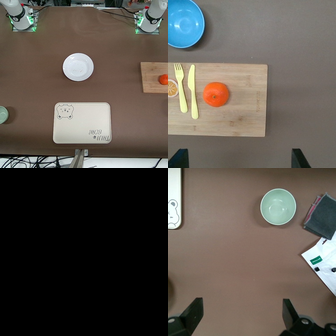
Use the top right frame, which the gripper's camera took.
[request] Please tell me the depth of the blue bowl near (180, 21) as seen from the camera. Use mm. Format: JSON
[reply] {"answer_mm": 514}
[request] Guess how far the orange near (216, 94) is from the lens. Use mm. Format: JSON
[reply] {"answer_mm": 497}
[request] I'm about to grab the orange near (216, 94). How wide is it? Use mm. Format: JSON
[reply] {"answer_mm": 75}
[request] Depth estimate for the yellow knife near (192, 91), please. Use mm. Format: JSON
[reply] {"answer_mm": 551}
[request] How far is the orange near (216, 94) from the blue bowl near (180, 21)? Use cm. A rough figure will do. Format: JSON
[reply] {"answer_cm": 24}
